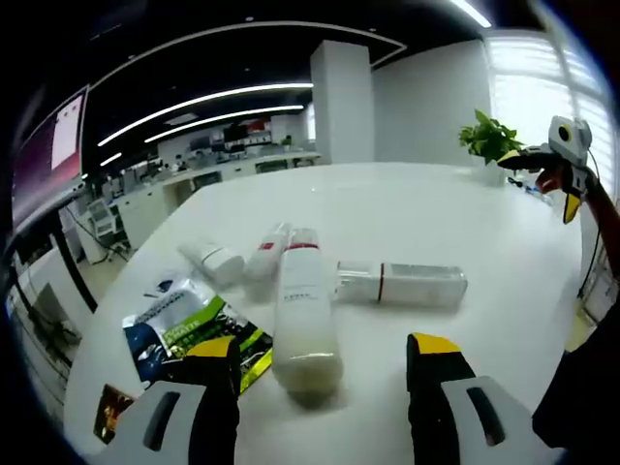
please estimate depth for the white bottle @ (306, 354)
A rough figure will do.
roughly 9cm
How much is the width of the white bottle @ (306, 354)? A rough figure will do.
roughly 4cm
